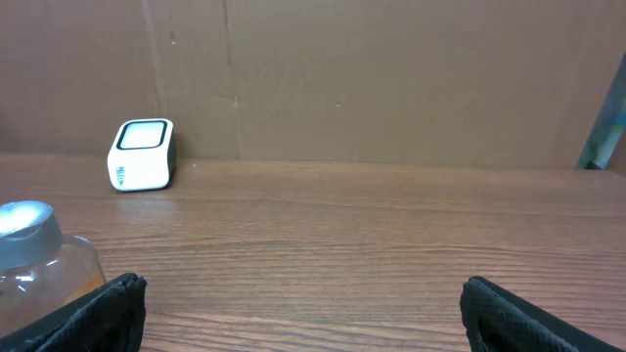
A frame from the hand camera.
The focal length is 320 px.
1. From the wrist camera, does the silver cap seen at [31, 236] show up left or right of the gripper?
left
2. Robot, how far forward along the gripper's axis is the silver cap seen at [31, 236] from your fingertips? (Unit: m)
approximately 0.064 m
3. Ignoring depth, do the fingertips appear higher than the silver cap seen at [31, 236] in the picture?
no
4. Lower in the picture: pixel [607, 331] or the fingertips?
pixel [607, 331]
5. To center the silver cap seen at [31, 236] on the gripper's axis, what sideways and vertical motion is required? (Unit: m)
0.146 m to the left / 0.027 m down
